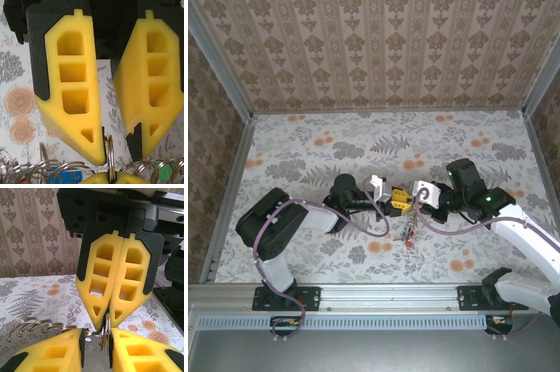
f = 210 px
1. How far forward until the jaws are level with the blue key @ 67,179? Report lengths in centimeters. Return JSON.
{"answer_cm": 10.2}
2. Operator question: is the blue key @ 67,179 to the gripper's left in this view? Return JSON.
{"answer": true}
